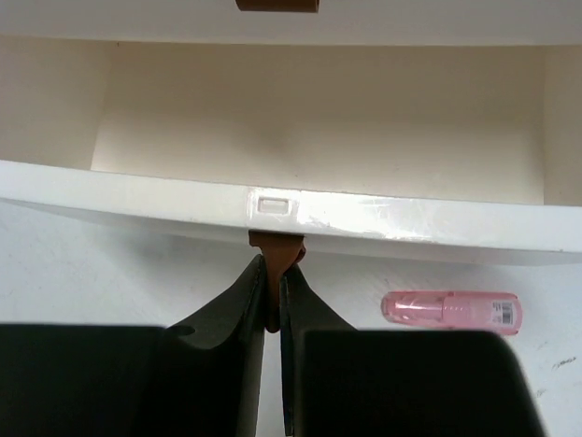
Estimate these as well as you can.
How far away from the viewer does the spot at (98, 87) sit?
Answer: approximately 20.2 centimetres
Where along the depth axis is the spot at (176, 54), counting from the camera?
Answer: approximately 20.0 centimetres
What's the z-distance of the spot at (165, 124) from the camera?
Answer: approximately 20.0 centimetres
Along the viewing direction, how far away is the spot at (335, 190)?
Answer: approximately 18.1 centimetres
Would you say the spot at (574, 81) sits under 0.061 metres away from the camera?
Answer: nope
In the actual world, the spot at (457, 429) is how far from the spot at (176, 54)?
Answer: approximately 21.5 centimetres
